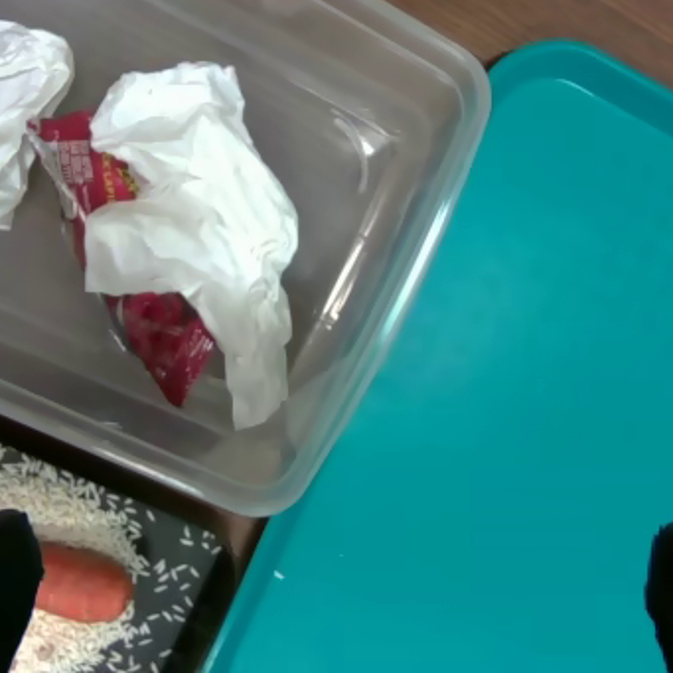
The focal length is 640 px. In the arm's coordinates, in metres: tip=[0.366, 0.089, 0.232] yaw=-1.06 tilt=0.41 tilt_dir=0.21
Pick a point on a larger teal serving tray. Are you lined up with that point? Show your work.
Larger teal serving tray: pixel (660, 358)
Spot straight below the gripper: (287, 364)
Offset right in the image: about 0.206 m
Offset up in the image: about -0.002 m
Image right, in the arm's axes = (cos(yaw), sin(yaw)) = (cos(-1.06), sin(-1.06)) = (0.489, -0.872)
Image up, in the arm's axes = (-sin(yaw), cos(yaw)) = (0.872, 0.489)
Move = offset right * image right + offset up * image up = 0.206 * (0.489, -0.872) + (-0.002) * (0.872, 0.489) = (0.099, -0.181) m
New position = tip + move = (0.366, 0.089) + (0.099, -0.181) = (0.465, -0.092) m
Distance to move = sqrt(0.099^2 + (-0.181)^2) = 0.206 m
Lined up (within 0.02 m)? 0.206 >= 0.02, so no
